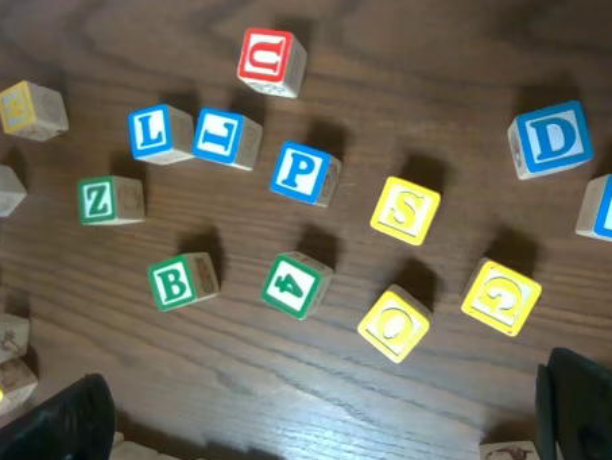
Operator: Is the yellowish cube at column 394, row 324 within 50 millimeters of the gripper's line of approach? Return a boolean.
Robot: false
Operator: What distance along the pointing axis separates the jaws from the yellowish block at column 2, row 385?
Robot: Approximately 174 millimeters.
Operator: How far does the hand need to go straight ahead to be even with the yellow-faced block at column 502, row 296?
Robot: Something like 118 millimeters.
Operator: What's the spacing between the jaw tips and the green-framed cube at column 301, row 275?
Robot: Around 157 millimeters, I'd say.
Operator: Is the yellowish block at column 2, row 385 to the gripper's left or to its right?
Robot: Looks like left.
Operator: How far across, left or right, is the yellow-faced block at column 502, row 296 from the jaws?
Robot: 94 millimeters right, roughly.
Operator: What is the projected distance from the fingertips to the yellowish cube at column 394, row 324 along the approach direction?
Robot: Still 125 millimeters.
